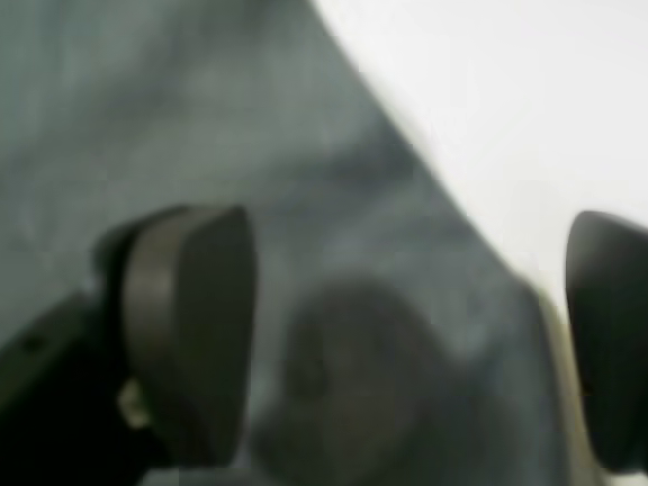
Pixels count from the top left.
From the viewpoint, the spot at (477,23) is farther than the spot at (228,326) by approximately 4.6 centimeters.
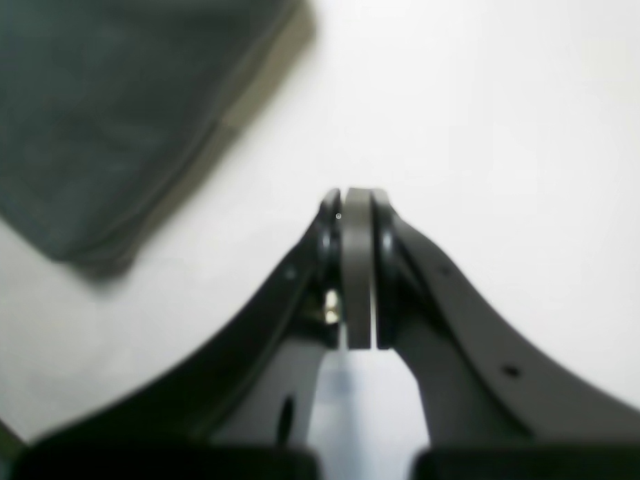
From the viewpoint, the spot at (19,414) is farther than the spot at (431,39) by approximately 6.3 centimeters.
